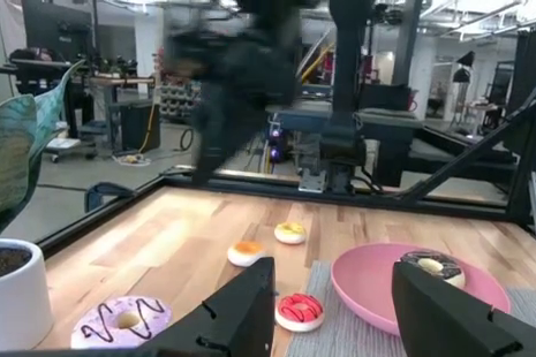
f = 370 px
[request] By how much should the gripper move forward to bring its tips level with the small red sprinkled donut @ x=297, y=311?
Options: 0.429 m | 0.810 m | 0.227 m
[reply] 0.227 m
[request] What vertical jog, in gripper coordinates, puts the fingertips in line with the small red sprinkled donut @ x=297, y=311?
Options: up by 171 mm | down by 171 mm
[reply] down by 171 mm
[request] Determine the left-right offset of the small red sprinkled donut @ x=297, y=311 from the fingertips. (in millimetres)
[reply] left by 18 mm
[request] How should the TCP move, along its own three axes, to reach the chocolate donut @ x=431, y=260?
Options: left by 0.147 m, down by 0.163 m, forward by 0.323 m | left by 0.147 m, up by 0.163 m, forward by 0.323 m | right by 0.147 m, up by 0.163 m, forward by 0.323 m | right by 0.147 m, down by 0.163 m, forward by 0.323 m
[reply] right by 0.147 m, down by 0.163 m, forward by 0.323 m
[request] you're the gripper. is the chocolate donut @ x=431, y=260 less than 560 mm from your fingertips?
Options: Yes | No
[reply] Yes
